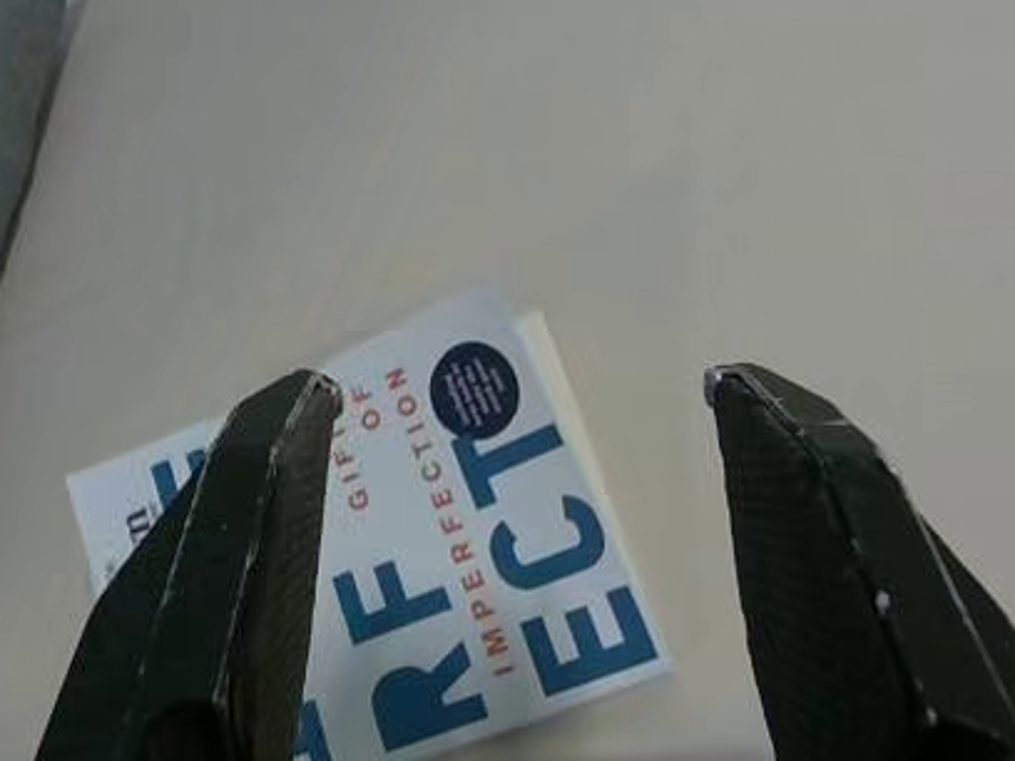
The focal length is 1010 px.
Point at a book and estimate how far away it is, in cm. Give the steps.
Location: (481, 608)
Opposite edges: (343, 351), (483, 737)
Apparent size = sqrt((483 - 343)^2 + (737 - 351)^2) = 411 px
Actual size: about 14.7 cm
Distance = focal length * actual size / apparent size = 1010 * 14.7 / 411 = 36.1 cm
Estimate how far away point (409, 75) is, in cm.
53.0
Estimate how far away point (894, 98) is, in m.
0.422
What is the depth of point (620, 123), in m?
0.461
